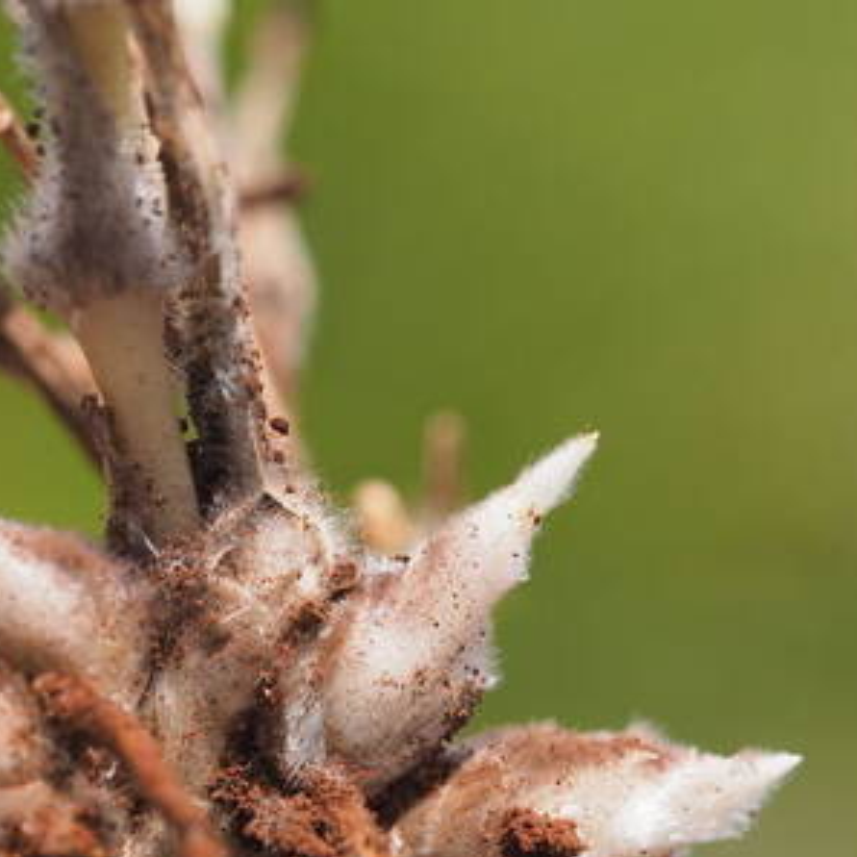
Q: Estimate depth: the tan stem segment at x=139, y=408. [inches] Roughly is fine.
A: 5in or so.
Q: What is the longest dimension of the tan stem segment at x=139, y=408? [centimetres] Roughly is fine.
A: About 1cm, I think.
